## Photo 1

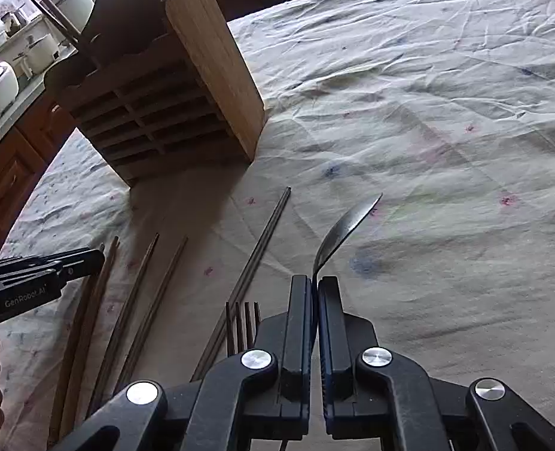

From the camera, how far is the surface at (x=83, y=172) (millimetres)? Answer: I'd estimate 419mm.
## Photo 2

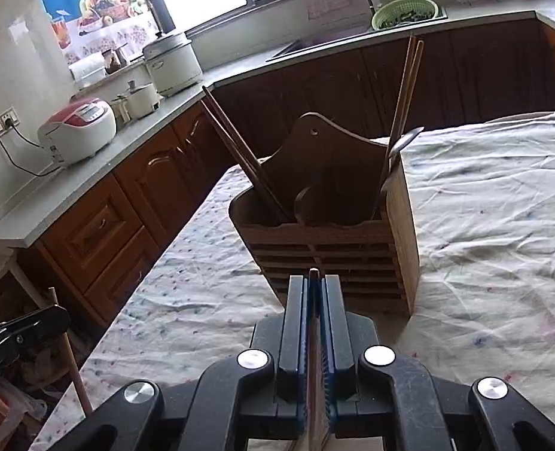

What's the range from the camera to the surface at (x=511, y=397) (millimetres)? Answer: Maybe 56mm.
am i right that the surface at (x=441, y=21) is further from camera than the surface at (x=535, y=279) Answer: yes
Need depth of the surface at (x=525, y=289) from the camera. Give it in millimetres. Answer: The surface at (x=525, y=289) sits about 283mm away.
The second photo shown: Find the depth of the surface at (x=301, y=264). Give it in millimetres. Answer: It's 339mm away.
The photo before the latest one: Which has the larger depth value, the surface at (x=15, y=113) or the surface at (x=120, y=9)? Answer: Farther: the surface at (x=15, y=113)
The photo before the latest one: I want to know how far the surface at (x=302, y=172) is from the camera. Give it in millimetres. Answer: 249mm from the camera.
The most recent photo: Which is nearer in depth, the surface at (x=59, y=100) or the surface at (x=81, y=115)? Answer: It's the surface at (x=81, y=115).
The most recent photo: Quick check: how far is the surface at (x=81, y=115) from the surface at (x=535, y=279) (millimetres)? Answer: About 1435mm, straight-line.
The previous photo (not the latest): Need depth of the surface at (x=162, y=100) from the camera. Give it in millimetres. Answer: The depth is 249mm.
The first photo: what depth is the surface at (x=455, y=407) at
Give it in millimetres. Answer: Around 66mm.
